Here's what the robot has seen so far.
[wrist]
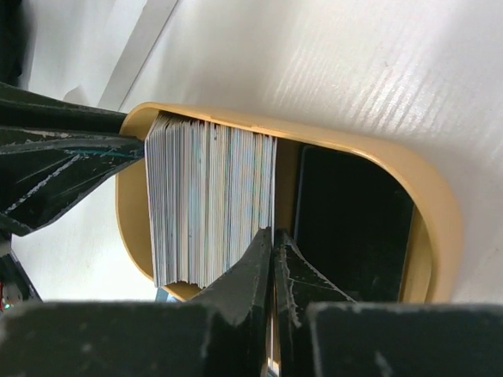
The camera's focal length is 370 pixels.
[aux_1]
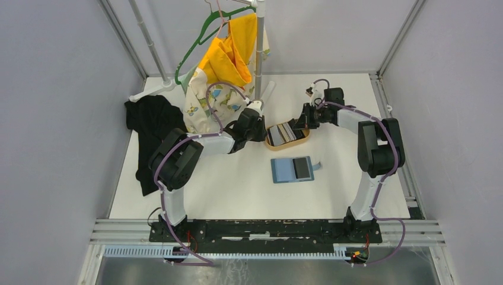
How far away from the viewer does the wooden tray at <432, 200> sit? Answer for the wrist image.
11.6 cm
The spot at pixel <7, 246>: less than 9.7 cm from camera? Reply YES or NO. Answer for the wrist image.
NO
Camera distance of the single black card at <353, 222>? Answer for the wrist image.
16.3 cm
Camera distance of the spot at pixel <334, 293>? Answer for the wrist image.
8.2 cm
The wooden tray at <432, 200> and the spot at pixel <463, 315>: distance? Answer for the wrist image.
9.4 cm
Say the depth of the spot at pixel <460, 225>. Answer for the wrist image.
13.9 cm
